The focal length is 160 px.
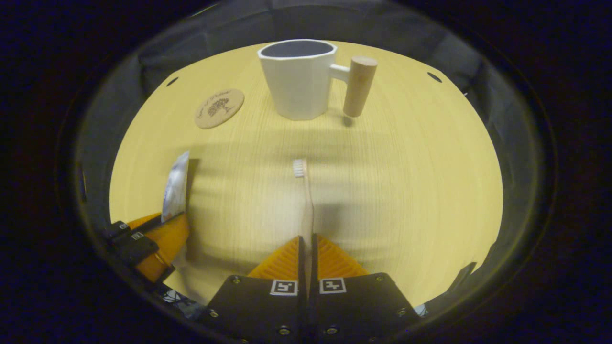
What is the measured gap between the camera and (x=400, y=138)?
0.174m

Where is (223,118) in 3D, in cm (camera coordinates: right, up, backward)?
(-11.4, 11.2, -18.7)

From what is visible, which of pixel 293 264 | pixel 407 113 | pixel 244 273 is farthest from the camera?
pixel 407 113

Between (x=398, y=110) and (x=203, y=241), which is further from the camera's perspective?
(x=398, y=110)

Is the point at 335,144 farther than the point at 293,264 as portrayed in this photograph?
Yes

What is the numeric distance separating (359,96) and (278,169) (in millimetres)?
119

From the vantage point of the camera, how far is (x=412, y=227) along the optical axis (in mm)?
149

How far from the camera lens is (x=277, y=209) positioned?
0.526 feet

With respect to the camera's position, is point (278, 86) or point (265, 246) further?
point (265, 246)

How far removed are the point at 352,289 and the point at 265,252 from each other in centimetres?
11.1

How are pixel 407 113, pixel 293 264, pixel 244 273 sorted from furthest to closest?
pixel 407 113 → pixel 244 273 → pixel 293 264

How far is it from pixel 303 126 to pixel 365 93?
0.090 m

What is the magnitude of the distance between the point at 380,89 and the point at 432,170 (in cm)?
17.4

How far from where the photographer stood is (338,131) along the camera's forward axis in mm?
178

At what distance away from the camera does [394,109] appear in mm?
186

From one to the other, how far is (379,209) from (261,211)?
0.420 ft

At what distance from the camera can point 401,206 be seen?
0.508 feet

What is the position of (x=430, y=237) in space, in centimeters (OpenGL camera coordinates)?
(16.5, -7.4, -14.3)

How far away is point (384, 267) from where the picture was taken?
13.9 cm

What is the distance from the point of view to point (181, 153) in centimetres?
18.1

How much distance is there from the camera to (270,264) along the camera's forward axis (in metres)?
0.096

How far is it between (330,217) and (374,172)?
7.6 cm

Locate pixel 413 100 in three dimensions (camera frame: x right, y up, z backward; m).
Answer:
(0.201, 0.179, -0.190)
